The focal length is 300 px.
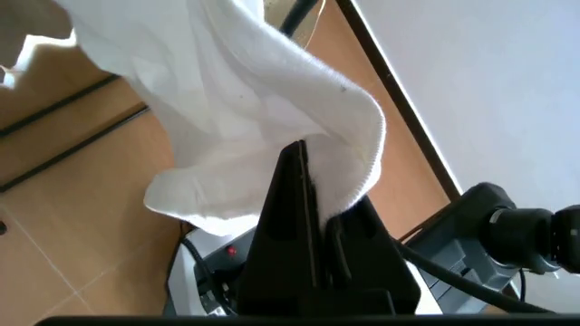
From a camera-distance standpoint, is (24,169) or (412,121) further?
(412,121)

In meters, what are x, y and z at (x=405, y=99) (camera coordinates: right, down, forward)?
(0.597, -0.320, 1.481)

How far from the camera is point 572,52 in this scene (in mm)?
900

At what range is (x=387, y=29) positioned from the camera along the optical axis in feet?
4.48

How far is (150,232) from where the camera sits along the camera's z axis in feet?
3.79

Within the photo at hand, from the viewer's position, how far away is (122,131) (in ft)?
3.80

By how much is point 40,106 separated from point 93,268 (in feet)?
2.07

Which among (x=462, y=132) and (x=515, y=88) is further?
(x=462, y=132)

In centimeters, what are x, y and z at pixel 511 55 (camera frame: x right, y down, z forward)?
(78.4, -37.3, 101.8)

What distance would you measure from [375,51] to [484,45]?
51.8cm

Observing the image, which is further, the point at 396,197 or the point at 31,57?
the point at 396,197

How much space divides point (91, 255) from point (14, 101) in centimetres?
62.4

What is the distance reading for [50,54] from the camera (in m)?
1.10

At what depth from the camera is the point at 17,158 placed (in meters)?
1.04

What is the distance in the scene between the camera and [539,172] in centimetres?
116.6

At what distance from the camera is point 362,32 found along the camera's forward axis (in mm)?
1487

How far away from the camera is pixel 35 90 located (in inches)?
42.46

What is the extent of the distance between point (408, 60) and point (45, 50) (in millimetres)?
1494

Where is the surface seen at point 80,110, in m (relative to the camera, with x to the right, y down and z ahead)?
(-0.792, -0.197, 1.118)

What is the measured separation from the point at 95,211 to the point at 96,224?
48 millimetres

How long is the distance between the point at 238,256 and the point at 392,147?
988 millimetres
